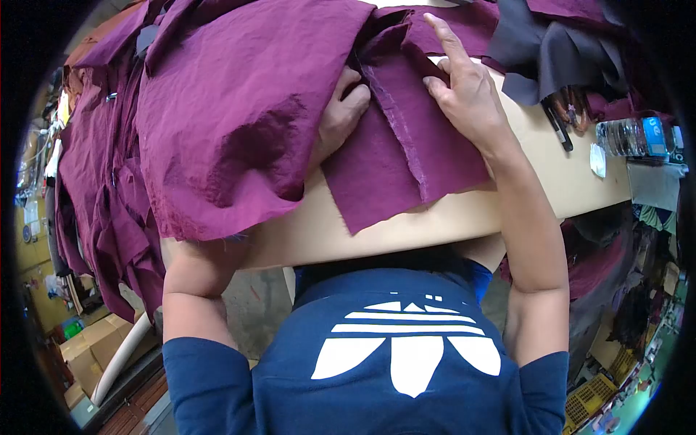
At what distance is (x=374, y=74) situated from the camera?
19.6 cm

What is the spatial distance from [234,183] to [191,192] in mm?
41

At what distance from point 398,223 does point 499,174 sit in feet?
0.370

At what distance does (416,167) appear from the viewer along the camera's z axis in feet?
0.688

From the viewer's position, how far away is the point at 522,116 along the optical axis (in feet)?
0.626

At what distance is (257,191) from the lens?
0.496 ft

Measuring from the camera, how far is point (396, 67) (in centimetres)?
19.0

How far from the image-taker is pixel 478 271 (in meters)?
0.357

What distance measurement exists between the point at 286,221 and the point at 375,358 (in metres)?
0.160

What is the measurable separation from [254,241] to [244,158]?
0.113 meters

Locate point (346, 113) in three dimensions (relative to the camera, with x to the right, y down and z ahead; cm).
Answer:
(-0.8, -9.5, 16.8)

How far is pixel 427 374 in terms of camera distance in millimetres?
153

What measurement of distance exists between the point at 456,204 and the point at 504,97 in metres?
0.155

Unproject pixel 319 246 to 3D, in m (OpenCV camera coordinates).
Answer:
(-0.039, 0.020, 0.232)

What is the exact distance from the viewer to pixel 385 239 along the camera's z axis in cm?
22.6

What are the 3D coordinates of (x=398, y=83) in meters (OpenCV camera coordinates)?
(0.045, -0.152, 0.195)

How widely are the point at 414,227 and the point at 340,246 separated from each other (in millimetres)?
79

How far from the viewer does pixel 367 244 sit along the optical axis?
22.8 cm
